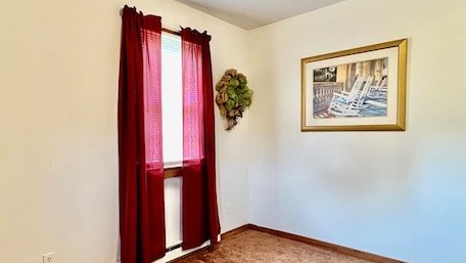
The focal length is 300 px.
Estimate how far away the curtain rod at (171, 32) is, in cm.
270.7
